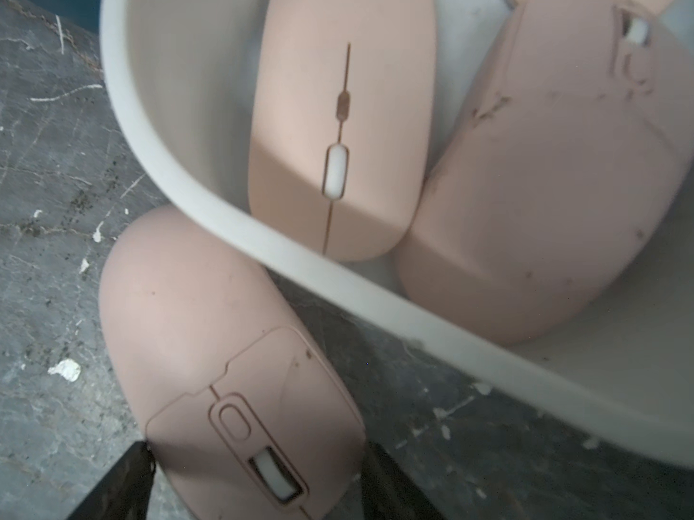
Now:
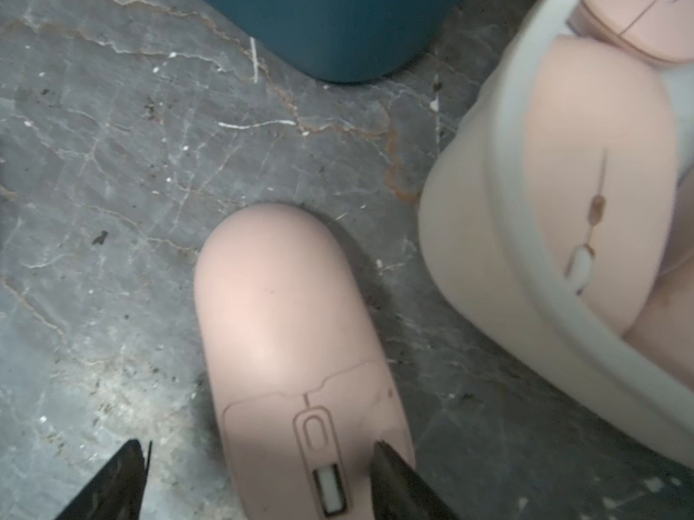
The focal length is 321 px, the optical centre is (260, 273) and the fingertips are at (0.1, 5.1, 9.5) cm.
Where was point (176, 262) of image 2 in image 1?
out of view
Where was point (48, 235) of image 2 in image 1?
out of view
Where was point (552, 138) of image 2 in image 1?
[300, 45]
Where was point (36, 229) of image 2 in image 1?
out of view
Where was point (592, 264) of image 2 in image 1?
[347, 161]
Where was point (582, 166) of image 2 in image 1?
[328, 66]
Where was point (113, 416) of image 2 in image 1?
out of view
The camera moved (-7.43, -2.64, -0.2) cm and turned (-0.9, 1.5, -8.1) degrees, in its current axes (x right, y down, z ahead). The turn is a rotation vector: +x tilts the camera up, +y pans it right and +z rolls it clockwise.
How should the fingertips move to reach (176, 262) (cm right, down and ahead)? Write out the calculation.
Same point in image 1: out of view, so can't triangulate
Depth by eye ≈ 13.2 cm
Right of the camera = (x - centre x) × depth / focal length = (176 - 260) × 13.2 / 321 = -3.5 cm
Down from the camera = (y - centre y) × depth / focal length = (262 - 273) × 13.2 / 321 = -0.5 cm
From the fingertips = (right, down, depth) - fingertips = (-3.5, -0.5, 13.2) - (0.1, 5.1, 9.5) = (-3.6, -5.6, 3.7) cm
Between the fingers? no
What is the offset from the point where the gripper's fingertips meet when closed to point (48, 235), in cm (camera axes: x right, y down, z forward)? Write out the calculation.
Same point in image 1: out of view, so can't triangulate
Depth by eye ≈ 13.6 cm
Right of the camera = (x - centre x) × depth / focal length = (48 - 260) × 13.6 / 321 = -9.0 cm
Down from the camera = (y - centre y) × depth / focal length = (235 - 273) × 13.6 / 321 = -1.6 cm
From the fingertips = (right, down, depth) - fingertips = (-9.0, -1.6, 13.6) - (0.1, 5.1, 9.5) = (-9.1, -6.7, 4.1) cm
Between the fingers? no
